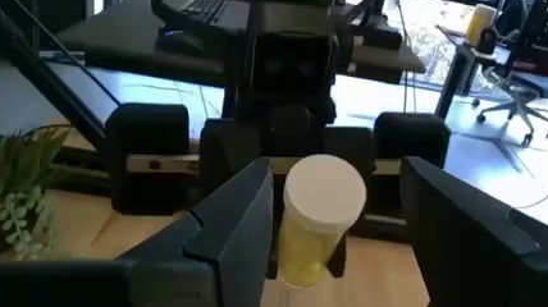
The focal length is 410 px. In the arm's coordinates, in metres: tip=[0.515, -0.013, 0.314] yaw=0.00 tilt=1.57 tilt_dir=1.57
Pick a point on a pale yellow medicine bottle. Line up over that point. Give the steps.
Pale yellow medicine bottle: at (325, 189)
Going straight down, the gripper lands at: (327, 233)
Offset right in the picture ≈ -0.001 m
Offset up in the picture ≈ 0.014 m
Picture right, in the arm's axes = (cos(yaw), sin(yaw)) = (cos(0.00), sin(0.00)) = (1.000, 0.000)
Picture up, in the arm's axes = (-sin(yaw), cos(yaw)) = (0.000, 1.000)
Move = offset right × picture right + offset up × picture up = -0.001 × (1.000, 0.000) + 0.014 × (0.000, 1.000) = (-0.001, 0.014) m
New position = tip + move = (0.515, -0.013) + (-0.001, 0.014) = (0.514, 0.001) m
Distance to move = √((-0.001)² + 0.014²) = 0.014 m
Lined up already (within 0.02 m)? 0.014 < 0.02, so yes
